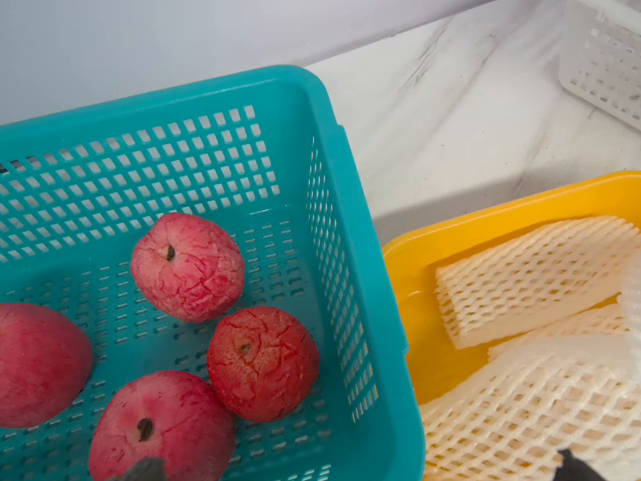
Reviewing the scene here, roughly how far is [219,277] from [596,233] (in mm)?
256

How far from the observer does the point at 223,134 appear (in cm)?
29.7

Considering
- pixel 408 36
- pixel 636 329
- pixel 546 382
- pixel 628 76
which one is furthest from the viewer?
pixel 408 36

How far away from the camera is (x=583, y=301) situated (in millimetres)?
239

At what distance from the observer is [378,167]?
1.177ft

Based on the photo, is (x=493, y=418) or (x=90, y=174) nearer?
(x=493, y=418)

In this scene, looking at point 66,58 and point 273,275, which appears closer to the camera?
point 273,275

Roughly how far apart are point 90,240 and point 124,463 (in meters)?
0.196

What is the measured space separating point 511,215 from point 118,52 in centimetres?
37.8

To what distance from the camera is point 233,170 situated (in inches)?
12.55

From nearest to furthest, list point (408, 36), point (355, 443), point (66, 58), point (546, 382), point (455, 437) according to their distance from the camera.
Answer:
point (546, 382)
point (455, 437)
point (355, 443)
point (66, 58)
point (408, 36)

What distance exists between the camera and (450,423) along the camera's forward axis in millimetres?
203

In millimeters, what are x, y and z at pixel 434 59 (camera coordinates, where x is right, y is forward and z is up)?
(124, 415, 180)

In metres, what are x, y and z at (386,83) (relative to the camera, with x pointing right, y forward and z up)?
(0.071, 0.408, 0.151)

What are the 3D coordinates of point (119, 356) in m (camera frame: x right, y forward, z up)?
(-0.147, 0.308, -0.082)

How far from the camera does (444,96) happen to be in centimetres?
38.9

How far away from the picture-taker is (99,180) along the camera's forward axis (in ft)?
1.013

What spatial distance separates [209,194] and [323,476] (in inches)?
8.51

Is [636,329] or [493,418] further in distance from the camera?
[493,418]

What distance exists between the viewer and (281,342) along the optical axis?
23.2cm

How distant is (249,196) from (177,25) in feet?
0.591

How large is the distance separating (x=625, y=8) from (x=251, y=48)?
0.338m

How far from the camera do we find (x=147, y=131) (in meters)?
0.288
